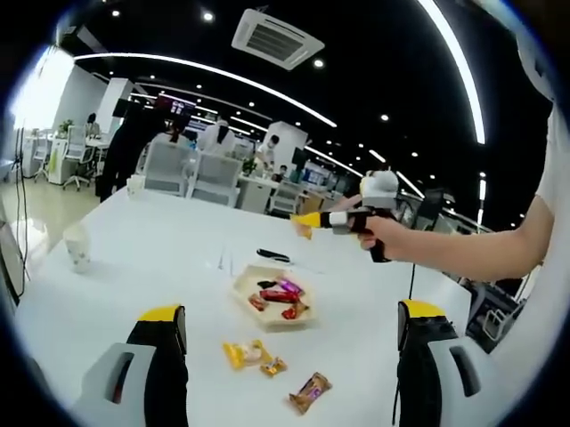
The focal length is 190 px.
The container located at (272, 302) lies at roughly 40 centimetres from the camera.
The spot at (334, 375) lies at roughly 24 centimetres from the camera.
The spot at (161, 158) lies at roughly 140 centimetres from the camera.
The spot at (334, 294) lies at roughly 53 centimetres from the camera.
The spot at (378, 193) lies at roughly 30 centimetres from the camera.
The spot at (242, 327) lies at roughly 31 centimetres from the camera.
